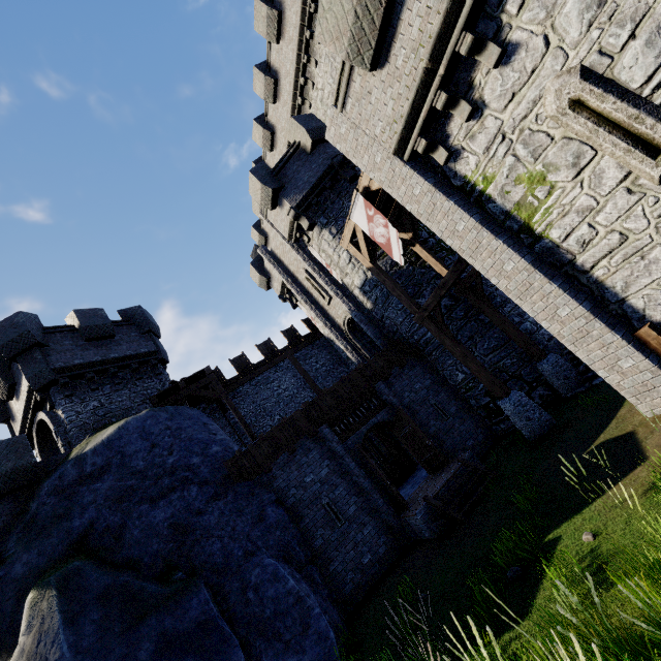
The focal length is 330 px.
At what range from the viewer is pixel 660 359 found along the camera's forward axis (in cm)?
645

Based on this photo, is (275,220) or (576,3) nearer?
(576,3)

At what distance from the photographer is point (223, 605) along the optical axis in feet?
26.1

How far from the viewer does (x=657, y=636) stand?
3162 millimetres

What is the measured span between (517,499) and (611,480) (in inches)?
81.4

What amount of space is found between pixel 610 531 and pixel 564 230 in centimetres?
552

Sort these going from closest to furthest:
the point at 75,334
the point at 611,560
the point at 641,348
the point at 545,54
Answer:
the point at 611,560 < the point at 545,54 < the point at 641,348 < the point at 75,334

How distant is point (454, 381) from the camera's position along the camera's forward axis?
14.4m

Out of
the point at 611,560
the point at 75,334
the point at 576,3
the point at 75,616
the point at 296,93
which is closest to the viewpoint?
the point at 611,560

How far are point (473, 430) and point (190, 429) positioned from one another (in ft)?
37.0

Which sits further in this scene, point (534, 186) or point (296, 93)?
point (296, 93)

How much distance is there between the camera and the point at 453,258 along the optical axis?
48.5 ft

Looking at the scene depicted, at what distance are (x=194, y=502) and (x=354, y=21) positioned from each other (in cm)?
1307

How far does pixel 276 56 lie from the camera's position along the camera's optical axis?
61.0ft

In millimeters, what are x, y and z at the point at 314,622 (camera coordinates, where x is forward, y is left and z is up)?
(7996, 387, -7059)

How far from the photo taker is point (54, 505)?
10.3m

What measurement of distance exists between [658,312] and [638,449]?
8.67 ft

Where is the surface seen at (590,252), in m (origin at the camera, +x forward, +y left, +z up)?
(6.75, -5.31, 1.59)

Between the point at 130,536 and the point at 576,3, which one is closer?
the point at 576,3

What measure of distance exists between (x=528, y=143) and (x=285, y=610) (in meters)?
11.9

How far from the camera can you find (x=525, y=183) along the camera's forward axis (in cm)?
707

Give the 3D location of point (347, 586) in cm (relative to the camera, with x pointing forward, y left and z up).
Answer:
(1005, -52, -777)

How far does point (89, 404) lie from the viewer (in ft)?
48.3
